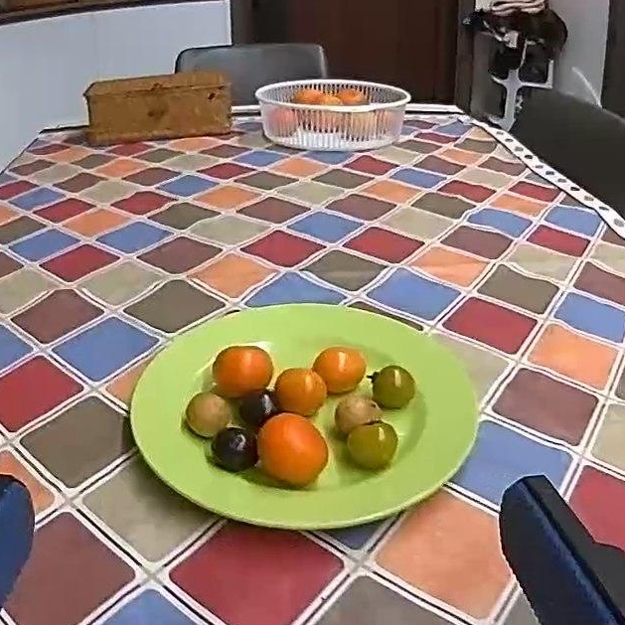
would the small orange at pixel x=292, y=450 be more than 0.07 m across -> nope
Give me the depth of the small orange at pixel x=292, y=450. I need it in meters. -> 0.323 m
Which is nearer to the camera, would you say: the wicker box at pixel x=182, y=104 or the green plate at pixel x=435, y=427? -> the green plate
